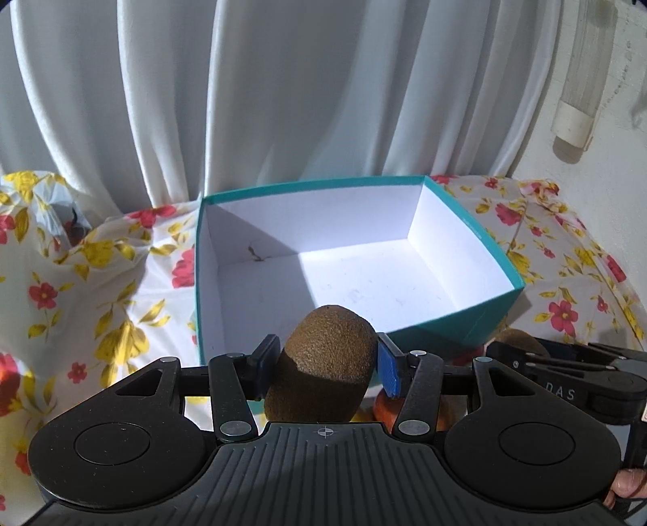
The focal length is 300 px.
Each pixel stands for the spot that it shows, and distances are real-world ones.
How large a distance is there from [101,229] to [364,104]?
46.6 centimetres

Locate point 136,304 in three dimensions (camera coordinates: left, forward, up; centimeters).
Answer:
(23.2, 32.0, -4.6)

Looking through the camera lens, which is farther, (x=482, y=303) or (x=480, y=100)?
(x=480, y=100)

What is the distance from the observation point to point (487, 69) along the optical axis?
1.405 ft

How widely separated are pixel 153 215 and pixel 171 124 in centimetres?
14.8

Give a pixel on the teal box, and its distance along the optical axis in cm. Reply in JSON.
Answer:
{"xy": [491, 319], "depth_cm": 25.4}

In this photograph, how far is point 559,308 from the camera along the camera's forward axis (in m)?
0.358

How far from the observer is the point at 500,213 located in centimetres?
52.7

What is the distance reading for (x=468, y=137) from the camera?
0.554m

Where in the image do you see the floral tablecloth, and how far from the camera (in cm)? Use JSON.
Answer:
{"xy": [101, 283], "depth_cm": 32.9}

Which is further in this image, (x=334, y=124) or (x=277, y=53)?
(x=334, y=124)

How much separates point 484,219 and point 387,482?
0.557 m

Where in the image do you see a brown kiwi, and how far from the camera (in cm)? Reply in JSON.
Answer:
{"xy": [323, 359], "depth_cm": 12.0}

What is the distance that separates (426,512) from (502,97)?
0.739 m

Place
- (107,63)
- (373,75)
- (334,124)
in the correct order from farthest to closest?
(334,124) → (373,75) → (107,63)

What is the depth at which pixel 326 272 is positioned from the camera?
381 millimetres

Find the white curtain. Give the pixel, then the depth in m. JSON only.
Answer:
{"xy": [282, 101], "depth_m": 0.405}

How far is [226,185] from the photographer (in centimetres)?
46.5

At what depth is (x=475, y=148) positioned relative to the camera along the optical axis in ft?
1.956

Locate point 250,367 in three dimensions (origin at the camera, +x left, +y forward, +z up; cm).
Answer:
(2.6, 10.1, -3.5)

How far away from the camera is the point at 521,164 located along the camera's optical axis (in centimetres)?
63.2
